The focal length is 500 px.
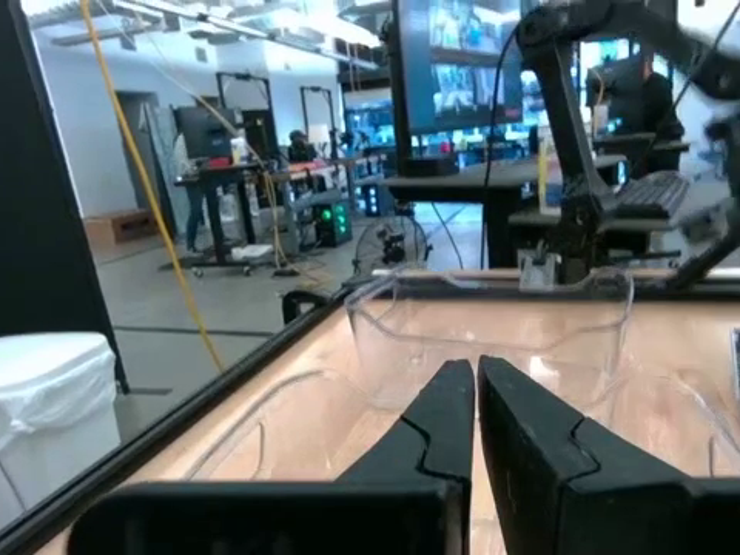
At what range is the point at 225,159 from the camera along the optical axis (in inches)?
173.53

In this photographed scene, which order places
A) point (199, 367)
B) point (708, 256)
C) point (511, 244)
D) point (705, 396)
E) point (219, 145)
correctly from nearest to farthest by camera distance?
point (705, 396)
point (708, 256)
point (511, 244)
point (199, 367)
point (219, 145)

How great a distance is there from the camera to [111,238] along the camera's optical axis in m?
5.140

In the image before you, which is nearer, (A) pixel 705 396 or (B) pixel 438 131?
(A) pixel 705 396

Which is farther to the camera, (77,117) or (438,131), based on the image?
(77,117)

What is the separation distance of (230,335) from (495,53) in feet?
6.848

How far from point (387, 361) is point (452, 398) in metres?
0.479

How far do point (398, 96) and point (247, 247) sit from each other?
140.26 inches

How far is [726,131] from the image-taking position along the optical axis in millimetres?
531

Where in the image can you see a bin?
(487,332)

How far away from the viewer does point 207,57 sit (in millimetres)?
4926

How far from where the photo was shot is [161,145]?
14.860 ft

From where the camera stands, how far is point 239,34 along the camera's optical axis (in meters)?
4.882

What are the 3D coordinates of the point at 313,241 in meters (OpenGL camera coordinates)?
(-0.499, 0.328, -4.645)

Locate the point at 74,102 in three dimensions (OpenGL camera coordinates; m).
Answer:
(-2.725, 1.626, -4.943)

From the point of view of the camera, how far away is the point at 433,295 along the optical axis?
0.795 meters

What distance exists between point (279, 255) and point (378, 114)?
1.655 m

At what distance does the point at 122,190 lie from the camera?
5281 millimetres
